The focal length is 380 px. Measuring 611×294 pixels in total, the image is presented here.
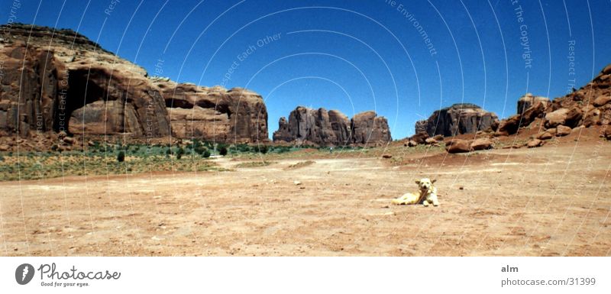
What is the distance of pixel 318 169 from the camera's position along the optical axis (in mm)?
29156

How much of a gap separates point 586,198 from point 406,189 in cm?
604

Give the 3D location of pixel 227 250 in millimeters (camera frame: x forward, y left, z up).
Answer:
(6449, 1324, -1744)

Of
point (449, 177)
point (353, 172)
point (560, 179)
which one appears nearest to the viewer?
point (560, 179)

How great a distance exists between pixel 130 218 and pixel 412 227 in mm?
6876

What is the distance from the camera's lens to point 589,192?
13.4 meters

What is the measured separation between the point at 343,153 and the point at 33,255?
51055 mm

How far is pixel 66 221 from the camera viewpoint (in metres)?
9.34

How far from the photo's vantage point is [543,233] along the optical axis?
7.30 m

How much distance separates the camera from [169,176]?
24.9 m

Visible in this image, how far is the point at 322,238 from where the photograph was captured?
7219mm

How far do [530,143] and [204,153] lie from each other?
142ft

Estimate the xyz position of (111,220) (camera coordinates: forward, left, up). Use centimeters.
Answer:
(945, 480, -182)

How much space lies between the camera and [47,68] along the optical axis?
51656 millimetres

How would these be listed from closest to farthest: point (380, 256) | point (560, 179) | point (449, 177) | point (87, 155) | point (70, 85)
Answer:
point (380, 256) < point (560, 179) < point (449, 177) < point (87, 155) < point (70, 85)

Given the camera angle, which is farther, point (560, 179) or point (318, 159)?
point (318, 159)

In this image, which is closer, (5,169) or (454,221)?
(454,221)

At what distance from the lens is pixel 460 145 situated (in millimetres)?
31609

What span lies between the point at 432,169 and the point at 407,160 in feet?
18.1

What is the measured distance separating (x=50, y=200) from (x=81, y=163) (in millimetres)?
24544

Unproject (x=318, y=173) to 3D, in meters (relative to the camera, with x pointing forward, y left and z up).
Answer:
(25.42, -0.89, -1.78)

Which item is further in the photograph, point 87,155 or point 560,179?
point 87,155

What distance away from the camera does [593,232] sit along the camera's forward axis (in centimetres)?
730
